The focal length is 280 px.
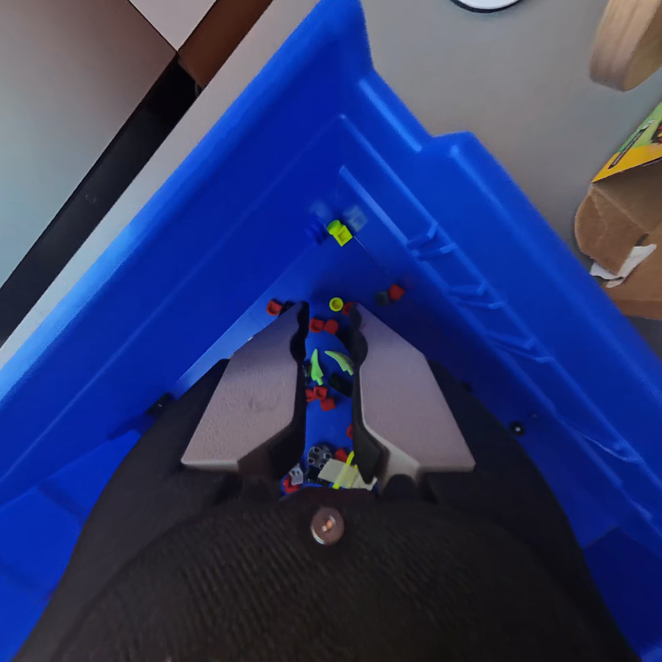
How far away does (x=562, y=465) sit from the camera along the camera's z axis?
0.173 metres

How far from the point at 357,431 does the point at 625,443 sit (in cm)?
9.4

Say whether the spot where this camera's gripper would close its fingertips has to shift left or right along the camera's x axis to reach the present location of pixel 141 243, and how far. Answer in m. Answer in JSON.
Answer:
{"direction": "left", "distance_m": 0.040}

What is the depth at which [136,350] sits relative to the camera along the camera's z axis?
99 mm

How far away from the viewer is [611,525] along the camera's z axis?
0.178 meters

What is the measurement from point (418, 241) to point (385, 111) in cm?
4.2

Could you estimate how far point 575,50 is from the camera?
0.136m

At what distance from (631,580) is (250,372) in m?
0.252

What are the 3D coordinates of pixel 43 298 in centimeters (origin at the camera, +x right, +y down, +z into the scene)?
(-17.2, -1.9, 16.6)

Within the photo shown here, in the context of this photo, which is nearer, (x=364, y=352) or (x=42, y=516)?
(x=364, y=352)

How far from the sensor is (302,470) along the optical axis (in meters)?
0.180

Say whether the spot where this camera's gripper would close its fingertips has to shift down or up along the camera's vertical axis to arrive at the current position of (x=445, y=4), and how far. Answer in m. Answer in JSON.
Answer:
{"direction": "up", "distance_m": 0.143}

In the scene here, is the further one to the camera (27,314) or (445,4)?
(27,314)

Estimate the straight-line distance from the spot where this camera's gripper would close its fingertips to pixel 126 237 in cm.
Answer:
10.3

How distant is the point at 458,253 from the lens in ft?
0.268

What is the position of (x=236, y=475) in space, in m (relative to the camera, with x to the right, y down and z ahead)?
(-0.021, 0.033, 0.063)

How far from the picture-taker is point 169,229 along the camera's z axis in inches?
2.46

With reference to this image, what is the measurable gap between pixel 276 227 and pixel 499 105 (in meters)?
0.137

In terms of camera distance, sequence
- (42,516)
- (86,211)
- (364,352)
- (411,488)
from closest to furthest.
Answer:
1. (411,488)
2. (364,352)
3. (42,516)
4. (86,211)

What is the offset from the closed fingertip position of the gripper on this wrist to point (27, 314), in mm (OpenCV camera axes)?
(-184, 5, 16)

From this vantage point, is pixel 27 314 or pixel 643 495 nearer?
pixel 643 495

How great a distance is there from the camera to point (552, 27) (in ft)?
0.443

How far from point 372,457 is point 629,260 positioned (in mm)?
177

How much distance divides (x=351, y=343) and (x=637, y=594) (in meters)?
0.216

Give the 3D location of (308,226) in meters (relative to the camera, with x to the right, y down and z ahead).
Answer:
(-0.011, -0.048, 0.128)

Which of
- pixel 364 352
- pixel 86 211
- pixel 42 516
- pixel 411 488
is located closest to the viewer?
pixel 411 488

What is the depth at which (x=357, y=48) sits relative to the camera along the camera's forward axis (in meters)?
0.055
